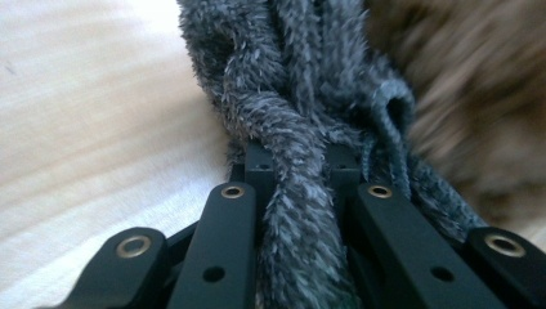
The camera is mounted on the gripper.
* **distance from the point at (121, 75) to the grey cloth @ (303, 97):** 12.3 centimetres
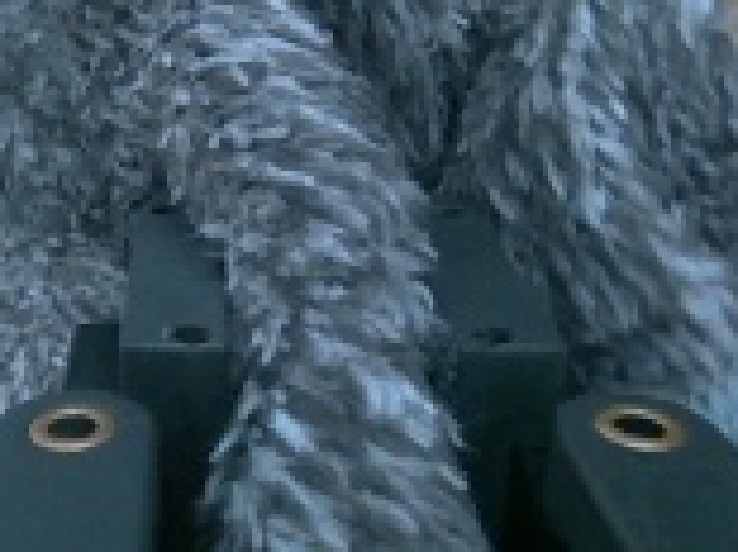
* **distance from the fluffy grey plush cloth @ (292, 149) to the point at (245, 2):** 2.2 centimetres
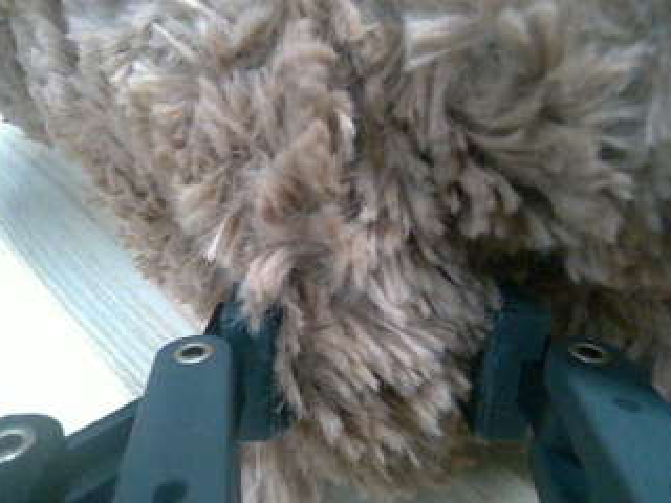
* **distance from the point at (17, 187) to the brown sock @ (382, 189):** 18.9 centimetres
